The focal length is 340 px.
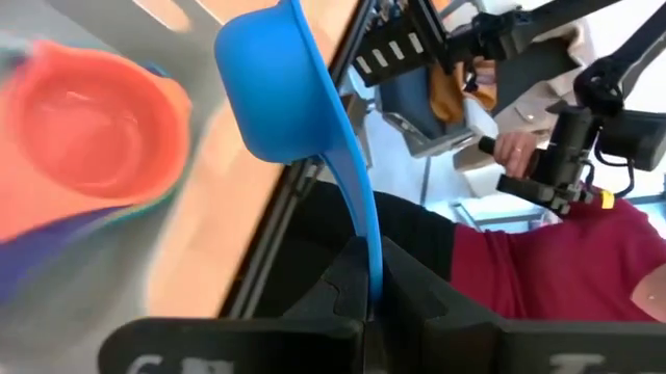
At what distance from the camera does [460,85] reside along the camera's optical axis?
1.42 m

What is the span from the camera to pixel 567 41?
135.4cm

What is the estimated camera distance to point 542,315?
1.909 ft

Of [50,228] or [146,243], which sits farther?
[146,243]

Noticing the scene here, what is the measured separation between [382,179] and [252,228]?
6.473 ft

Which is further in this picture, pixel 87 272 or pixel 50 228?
pixel 87 272

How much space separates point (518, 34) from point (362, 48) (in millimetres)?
322

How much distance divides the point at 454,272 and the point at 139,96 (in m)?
0.60

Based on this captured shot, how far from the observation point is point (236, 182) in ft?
1.01

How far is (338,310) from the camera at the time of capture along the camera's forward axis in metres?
0.06

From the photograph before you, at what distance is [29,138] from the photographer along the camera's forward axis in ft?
0.46

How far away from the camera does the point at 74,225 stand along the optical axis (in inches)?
6.11

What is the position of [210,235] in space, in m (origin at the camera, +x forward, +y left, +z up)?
(0.279, 0.104, -0.037)

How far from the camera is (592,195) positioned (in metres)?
0.56

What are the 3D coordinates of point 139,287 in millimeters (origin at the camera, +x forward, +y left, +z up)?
(170, 100, -49)

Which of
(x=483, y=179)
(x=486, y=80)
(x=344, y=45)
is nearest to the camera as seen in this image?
(x=344, y=45)

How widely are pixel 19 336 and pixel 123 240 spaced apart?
0.07m
